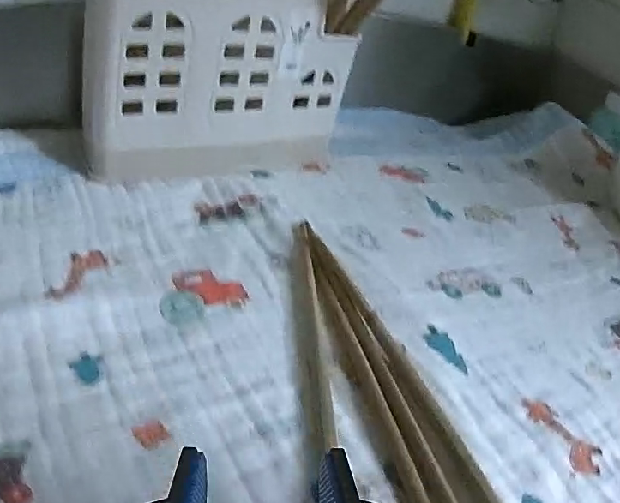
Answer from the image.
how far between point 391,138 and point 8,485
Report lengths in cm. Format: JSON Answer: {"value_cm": 44.1}
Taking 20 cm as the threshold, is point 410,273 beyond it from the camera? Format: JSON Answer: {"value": true}
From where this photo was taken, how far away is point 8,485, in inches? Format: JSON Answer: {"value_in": 5.9}
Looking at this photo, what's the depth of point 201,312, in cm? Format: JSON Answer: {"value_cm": 24.6}
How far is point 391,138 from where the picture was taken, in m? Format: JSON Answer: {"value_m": 0.503}
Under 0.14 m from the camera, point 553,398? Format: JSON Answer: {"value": false}
